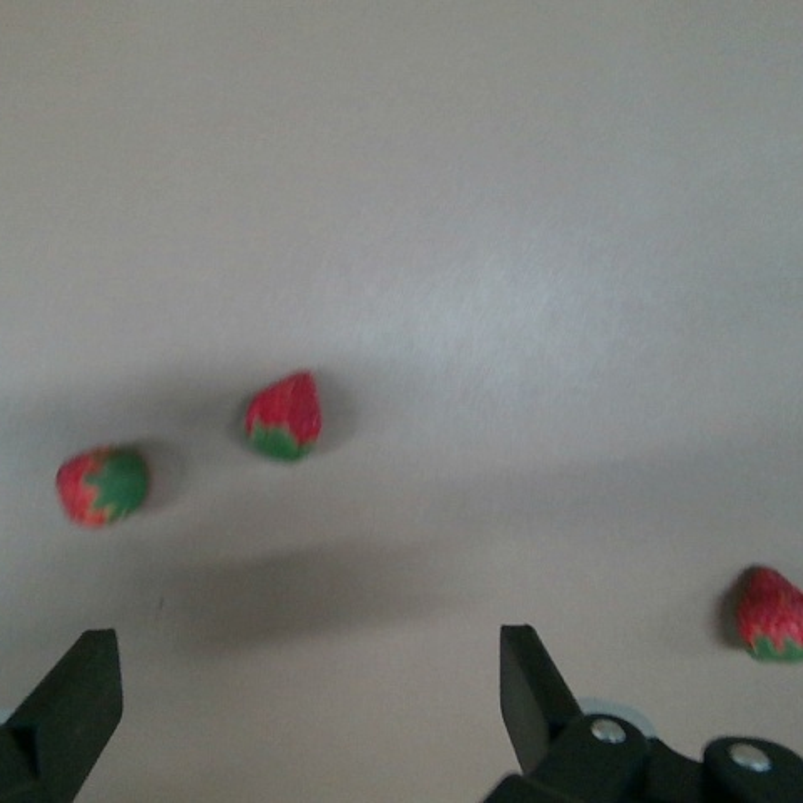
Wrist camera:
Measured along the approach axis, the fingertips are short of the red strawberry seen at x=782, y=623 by 8.3 centimetres.
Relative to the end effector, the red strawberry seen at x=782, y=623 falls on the right.
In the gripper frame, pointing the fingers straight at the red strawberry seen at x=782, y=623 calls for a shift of 18.0 centimetres to the right and 3.7 centimetres down.
